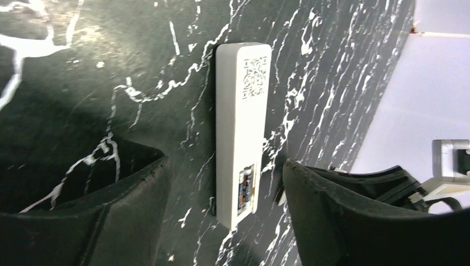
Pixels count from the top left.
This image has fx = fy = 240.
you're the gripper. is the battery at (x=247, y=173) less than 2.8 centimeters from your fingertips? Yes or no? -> No.
